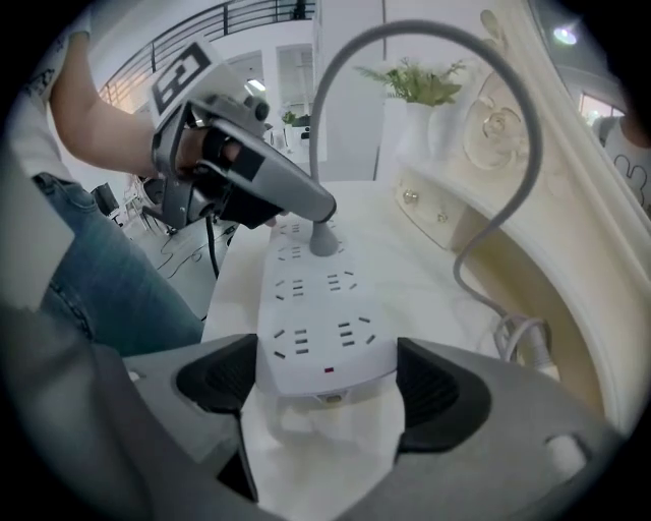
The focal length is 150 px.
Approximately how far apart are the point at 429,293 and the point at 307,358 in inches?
5.56

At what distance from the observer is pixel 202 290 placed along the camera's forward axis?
0.901 m

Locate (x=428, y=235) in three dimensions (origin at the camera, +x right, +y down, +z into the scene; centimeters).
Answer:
(15.7, -3.9, 20.9)

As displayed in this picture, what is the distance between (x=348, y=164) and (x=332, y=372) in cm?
79.9

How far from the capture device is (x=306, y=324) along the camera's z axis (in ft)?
0.293

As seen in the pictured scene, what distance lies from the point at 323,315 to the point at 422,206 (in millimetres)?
223

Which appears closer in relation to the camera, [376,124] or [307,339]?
[307,339]

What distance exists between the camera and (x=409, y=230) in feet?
0.739

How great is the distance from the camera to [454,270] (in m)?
0.166

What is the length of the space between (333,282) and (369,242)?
120mm

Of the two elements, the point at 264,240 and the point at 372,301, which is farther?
the point at 264,240

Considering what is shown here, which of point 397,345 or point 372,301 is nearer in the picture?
point 397,345

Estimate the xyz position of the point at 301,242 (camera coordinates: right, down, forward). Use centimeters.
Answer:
(-2.1, -1.5, 12.7)

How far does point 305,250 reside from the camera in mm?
123

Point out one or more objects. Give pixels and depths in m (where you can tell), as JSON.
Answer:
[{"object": "pale bundled cable", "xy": [522, 341]}, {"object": "white power strip", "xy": [320, 326], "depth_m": 0.088}]

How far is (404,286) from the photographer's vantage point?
153 mm

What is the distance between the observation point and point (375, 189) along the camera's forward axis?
34.8cm

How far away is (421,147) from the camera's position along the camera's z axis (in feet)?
0.823
